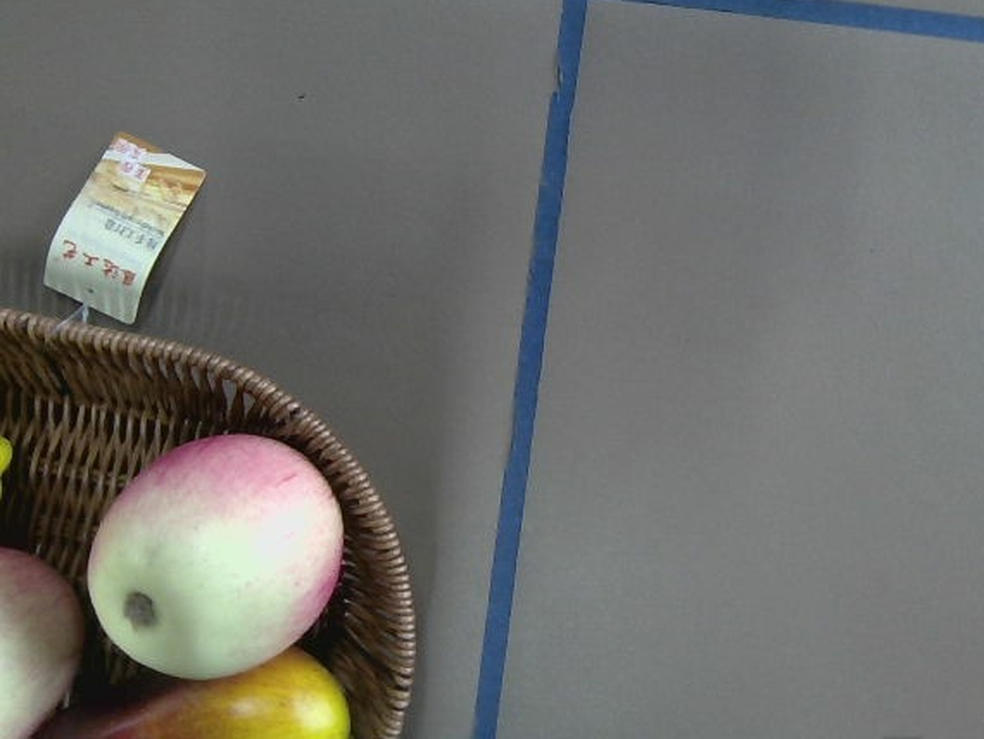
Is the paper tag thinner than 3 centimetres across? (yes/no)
No
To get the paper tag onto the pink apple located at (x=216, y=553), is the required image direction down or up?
Down
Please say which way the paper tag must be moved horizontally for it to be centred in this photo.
Right
